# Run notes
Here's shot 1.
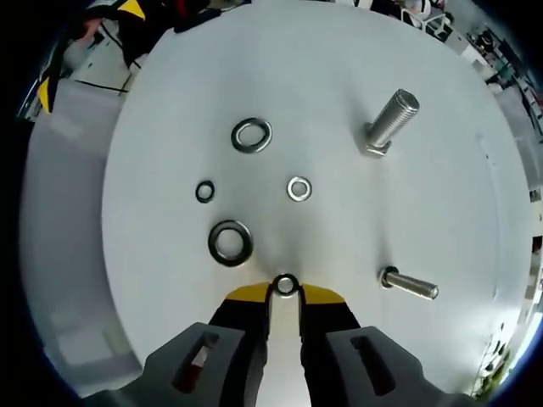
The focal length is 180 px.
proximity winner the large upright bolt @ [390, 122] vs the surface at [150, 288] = large upright bolt @ [390, 122]
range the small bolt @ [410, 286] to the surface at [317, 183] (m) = 0.100
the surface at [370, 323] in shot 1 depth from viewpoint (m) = 0.114
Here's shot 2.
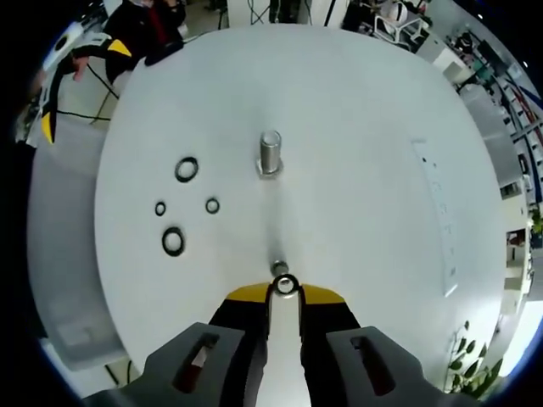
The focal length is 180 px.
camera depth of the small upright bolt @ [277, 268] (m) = 0.185
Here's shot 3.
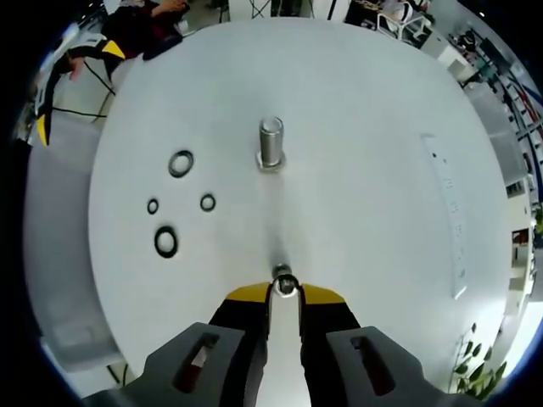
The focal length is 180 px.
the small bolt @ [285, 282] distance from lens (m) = 0.121
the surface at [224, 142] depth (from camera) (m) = 0.192
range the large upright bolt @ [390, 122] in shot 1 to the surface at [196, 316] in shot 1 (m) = 0.210
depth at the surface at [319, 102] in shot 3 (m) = 0.209
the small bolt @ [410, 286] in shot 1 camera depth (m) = 0.082
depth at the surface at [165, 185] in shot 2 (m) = 0.199
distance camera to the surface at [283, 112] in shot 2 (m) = 0.228
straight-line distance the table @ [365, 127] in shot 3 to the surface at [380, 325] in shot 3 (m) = 0.256
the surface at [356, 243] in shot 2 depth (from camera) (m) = 0.200
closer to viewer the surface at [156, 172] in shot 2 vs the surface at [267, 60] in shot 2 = surface at [156, 172] in shot 2
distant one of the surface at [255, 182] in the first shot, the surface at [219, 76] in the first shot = surface at [219, 76] in the first shot
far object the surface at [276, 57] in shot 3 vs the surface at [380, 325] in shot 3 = surface at [276, 57] in shot 3
